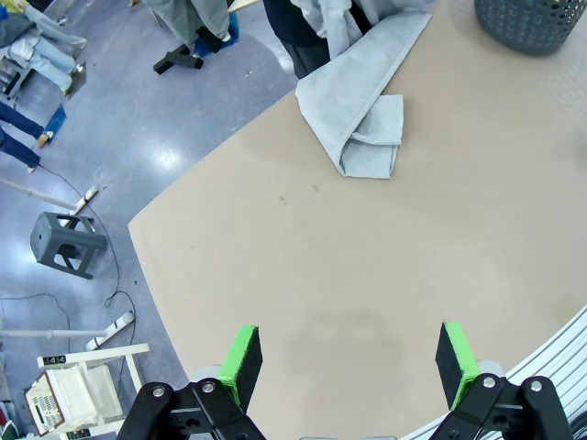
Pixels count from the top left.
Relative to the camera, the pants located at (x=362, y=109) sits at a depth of 50.6 centimetres.
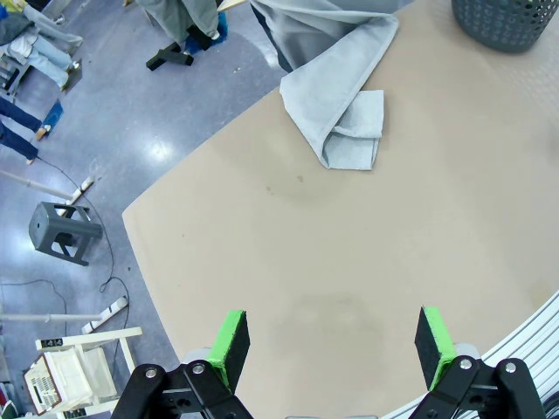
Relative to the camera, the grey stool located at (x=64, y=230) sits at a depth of 159.4 centimetres.
